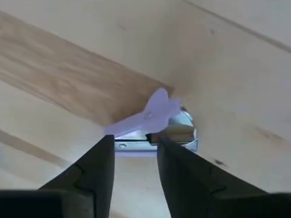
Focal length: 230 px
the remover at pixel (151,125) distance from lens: 13 cm
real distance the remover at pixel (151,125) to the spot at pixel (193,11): 6 cm
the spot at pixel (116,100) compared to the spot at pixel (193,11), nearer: the spot at pixel (193,11)
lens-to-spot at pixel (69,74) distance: 14 cm
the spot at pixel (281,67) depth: 12 cm
